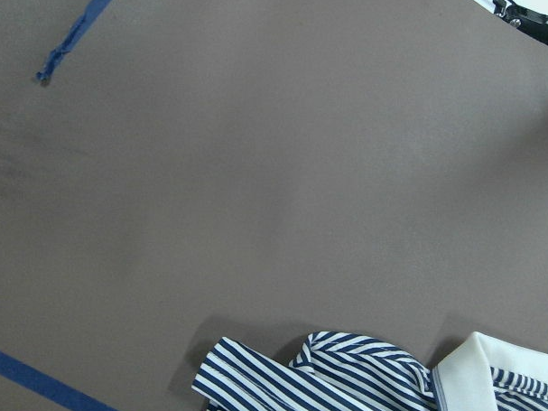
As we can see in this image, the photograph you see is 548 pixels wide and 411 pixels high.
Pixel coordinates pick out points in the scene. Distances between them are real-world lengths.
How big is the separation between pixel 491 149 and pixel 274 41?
0.614ft

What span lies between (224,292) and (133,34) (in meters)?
0.180

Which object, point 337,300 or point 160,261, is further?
point 337,300

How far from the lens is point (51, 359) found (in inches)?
8.89

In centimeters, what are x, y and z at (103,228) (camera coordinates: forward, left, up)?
(24.8, 10.1, -1.3)

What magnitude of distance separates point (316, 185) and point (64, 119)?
0.165 meters

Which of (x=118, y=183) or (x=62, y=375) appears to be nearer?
(x=62, y=375)

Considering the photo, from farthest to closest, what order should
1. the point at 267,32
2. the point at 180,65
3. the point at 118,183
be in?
1. the point at 267,32
2. the point at 180,65
3. the point at 118,183

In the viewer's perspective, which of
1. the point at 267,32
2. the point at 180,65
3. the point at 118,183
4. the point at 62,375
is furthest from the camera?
the point at 267,32

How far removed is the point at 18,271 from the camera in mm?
232

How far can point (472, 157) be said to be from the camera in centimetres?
32.4

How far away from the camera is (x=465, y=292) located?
0.295 m

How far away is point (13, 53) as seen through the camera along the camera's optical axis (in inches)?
10.19

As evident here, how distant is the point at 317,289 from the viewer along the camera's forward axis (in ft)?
0.889

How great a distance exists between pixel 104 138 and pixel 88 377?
5.48 inches

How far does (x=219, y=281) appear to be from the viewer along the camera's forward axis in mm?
257

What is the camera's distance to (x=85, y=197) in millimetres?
249

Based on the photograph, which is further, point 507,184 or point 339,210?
point 507,184

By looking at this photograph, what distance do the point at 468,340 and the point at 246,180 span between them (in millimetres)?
178

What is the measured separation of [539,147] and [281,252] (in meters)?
0.236

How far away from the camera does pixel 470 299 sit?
295 millimetres

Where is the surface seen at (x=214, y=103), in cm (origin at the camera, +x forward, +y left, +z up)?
(28.3, 4.0, 6.9)

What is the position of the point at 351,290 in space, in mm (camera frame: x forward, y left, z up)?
(276, -51, -56)
